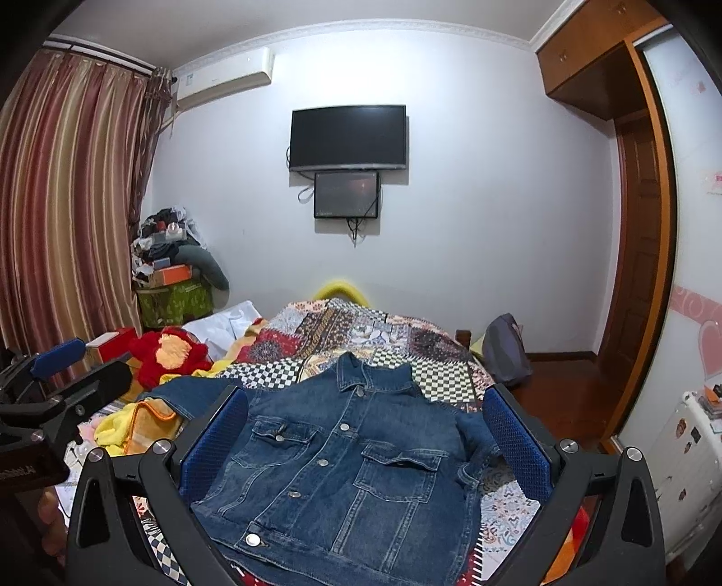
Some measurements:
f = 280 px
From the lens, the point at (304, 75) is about 57 in away.
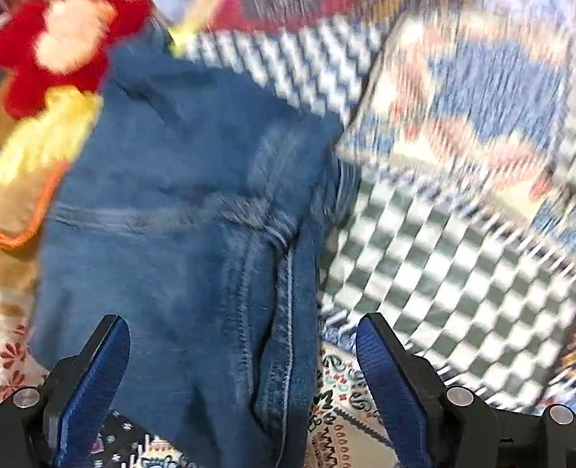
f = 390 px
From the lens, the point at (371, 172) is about 11 in away.
